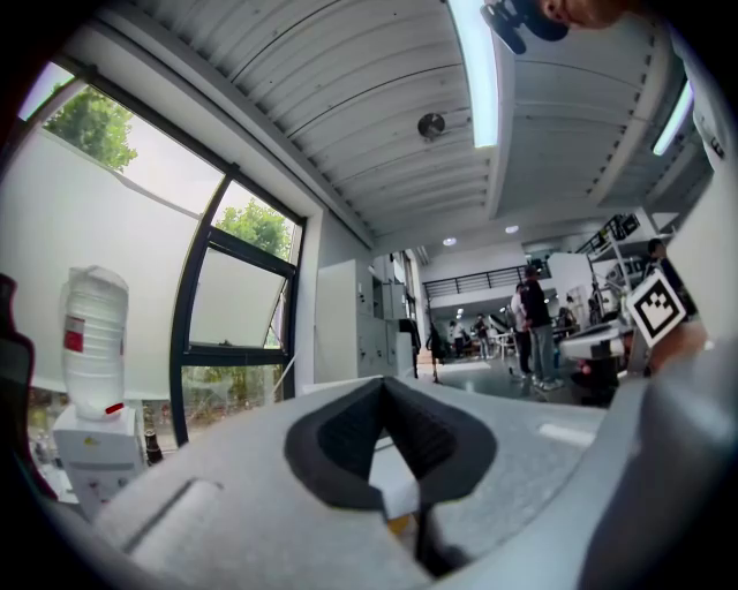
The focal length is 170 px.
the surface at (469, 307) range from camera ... 6.58 m
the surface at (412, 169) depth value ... 1.59 m
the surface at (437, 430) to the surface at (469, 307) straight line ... 7.52 m
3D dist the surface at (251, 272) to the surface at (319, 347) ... 0.86 m
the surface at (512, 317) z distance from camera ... 2.45 m
